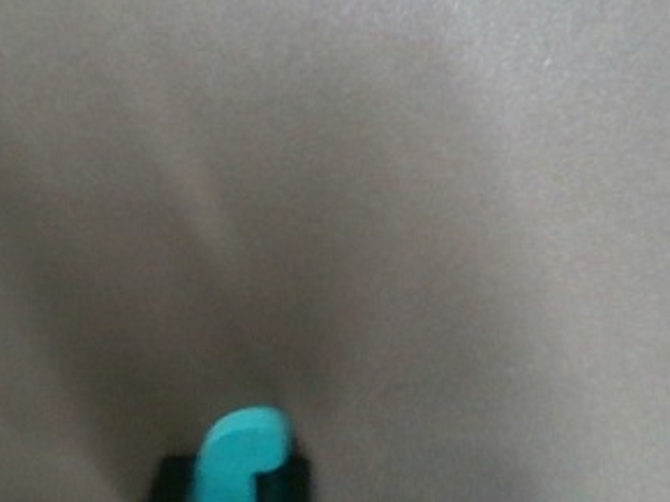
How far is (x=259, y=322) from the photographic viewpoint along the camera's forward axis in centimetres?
15.9

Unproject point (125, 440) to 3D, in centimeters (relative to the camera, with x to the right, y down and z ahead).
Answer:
(-3.8, 3.4, 16.5)

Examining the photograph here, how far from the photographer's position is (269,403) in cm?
16.3

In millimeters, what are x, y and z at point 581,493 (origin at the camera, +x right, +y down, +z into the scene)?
(44, 44, 168)

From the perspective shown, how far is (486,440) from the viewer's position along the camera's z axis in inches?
6.52

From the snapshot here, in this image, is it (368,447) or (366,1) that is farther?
(368,447)

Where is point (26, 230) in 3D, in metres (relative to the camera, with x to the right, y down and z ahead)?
(-0.054, -0.004, 0.153)

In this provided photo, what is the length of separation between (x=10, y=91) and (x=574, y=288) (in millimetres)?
103

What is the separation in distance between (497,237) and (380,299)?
0.076ft

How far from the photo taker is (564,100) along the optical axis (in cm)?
15.1

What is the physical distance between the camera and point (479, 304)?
0.159 meters

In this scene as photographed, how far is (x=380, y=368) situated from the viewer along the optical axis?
162 millimetres

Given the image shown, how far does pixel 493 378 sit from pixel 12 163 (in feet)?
0.302

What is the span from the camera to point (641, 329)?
0.161 m

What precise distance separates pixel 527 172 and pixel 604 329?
31 mm

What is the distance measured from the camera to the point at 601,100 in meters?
0.151

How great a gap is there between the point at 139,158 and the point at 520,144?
6.5cm

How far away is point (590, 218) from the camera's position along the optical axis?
156 mm

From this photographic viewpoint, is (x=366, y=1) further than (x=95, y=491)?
No

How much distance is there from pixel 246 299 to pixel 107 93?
43 mm
